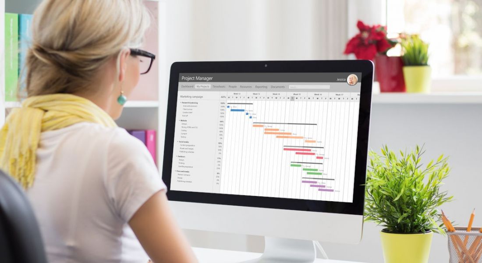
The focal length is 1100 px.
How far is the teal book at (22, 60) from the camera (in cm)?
221.6
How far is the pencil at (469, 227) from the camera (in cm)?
237.7
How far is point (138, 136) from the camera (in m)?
3.191
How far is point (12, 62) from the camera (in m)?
2.836
